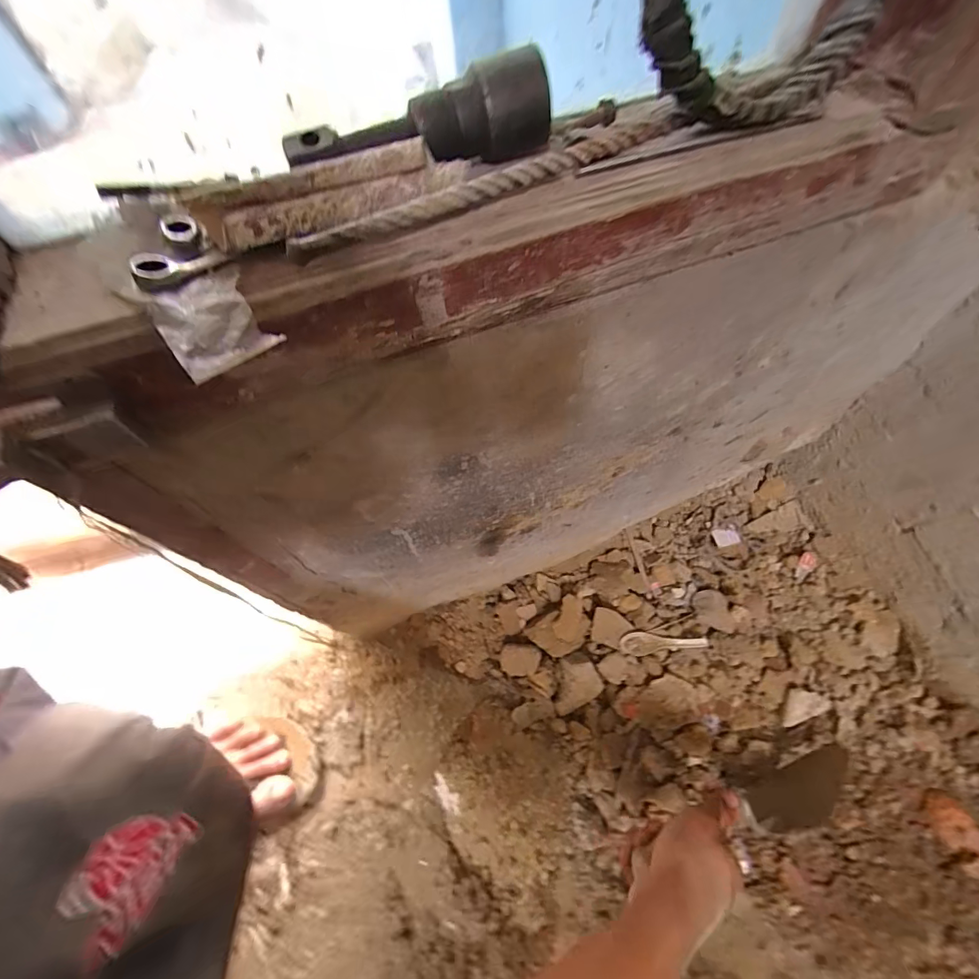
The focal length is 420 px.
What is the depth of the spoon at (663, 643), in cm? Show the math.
Opposite edges: (618, 644), (709, 644)
Physical size across the line of sight ≈ 12.7 cm
Apparent size = 709 - 618 = 91 px
Distance = focal length × physical size / apparent size = 420 × 12.7 / 91 = 58.6 cm
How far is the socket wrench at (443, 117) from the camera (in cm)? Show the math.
Opposite edges: (288, 165), (548, 79)
Physical size across the line of sight ≈ 12.1 cm
Apparent size = √((548 - 288)² + (165 - 79)²) = 274 px
Distance = focal length × physical size / apparent size = 420 × 12.1 / 274 = 18.5 cm
